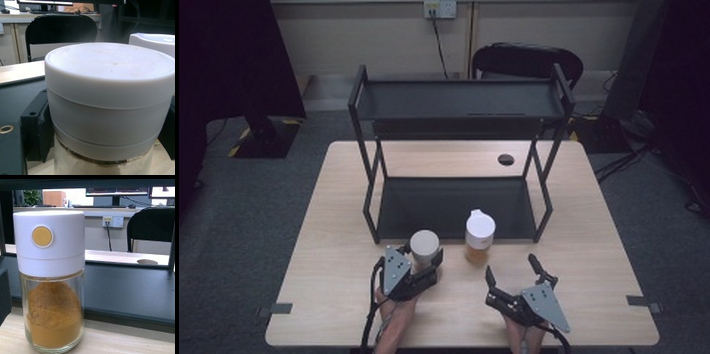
How far off is the rack at (137, 285) from whoever took this picture, in inches? A rough figure will do. Looking through the camera, the rack at (137, 285) is about 12 inches away.
What's the difference between how far the surface at (56, 336) is and how far the surface at (54, 282) is from the camera, in inches? A rough figure will do. Compared with the surface at (54, 282), the surface at (56, 336) is farther from the lens by 1 inch.
Please compute the straight-line distance between the rack at (137, 285) and the surface at (99, 298). [inches] A rough figure will do. The distance of the rack at (137, 285) from the surface at (99, 298) is about 3 inches.
From this vantage point, how far off is the surface at (11, 235), in inches? A rough figure will do. The surface at (11, 235) lies at roughly 63 inches from the camera.
The surface at (129, 214) or the surface at (99, 298): which one is farther away from the camera? Comparing how far the surface at (129, 214) and the surface at (99, 298) are from the camera, the farther is the surface at (129, 214).
Is it the case that the surface at (162, 223) lies farther from the camera than the surface at (58, 206)? no
how far the surface at (54, 282) from the surface at (11, 235)
[inches] A rough figure will do. The actual distance between the surface at (54, 282) and the surface at (11, 235) is close to 64 inches.
